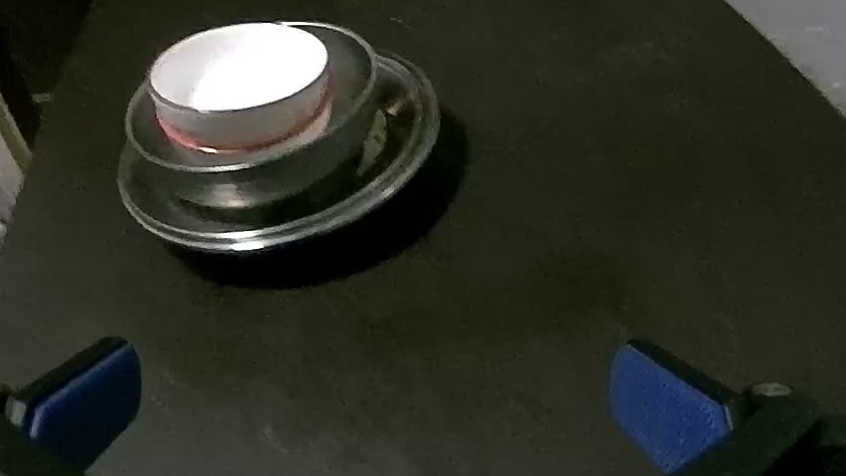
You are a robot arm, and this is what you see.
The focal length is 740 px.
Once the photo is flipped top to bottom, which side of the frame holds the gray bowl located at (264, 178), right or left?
left
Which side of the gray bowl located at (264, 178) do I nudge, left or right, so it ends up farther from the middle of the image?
right
